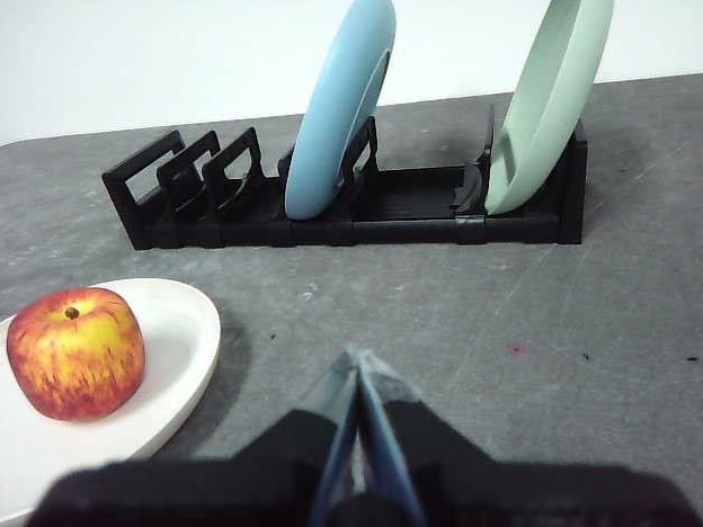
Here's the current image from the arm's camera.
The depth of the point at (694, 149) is 48.0 centimeters.
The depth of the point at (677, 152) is 47.9 centimeters.
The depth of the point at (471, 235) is 40.5 centimeters.
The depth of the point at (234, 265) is 44.7 centimeters.
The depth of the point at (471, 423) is 26.4 centimeters.
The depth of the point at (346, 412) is 10.2 centimeters.
